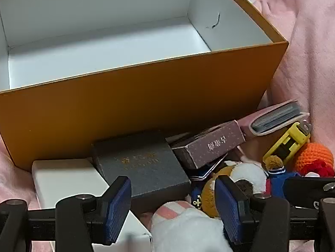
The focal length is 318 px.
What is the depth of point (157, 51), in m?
0.451
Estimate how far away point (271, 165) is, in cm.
26.0
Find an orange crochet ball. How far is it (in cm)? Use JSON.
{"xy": [315, 157], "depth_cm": 26.9}
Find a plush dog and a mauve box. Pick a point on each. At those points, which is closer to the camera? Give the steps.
Plush dog: at (252, 173), depth: about 25.5 cm
Mauve box: at (209, 147), depth: about 28.1 cm
Comparison: 25.5 < 28.1
Answer: plush dog
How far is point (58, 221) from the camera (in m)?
0.084
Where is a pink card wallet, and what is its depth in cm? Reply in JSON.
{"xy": [277, 117], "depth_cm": 29.3}
